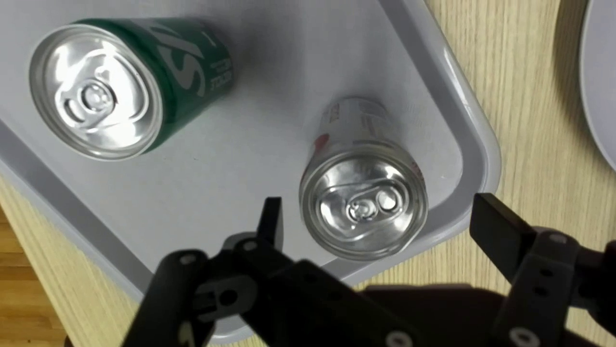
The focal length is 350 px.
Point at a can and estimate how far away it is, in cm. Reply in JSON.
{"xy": [362, 186], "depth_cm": 14.7}
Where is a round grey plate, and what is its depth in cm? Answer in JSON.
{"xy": [597, 47], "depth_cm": 21.1}
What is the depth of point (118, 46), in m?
0.130
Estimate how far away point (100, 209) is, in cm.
28.2
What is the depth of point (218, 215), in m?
0.278
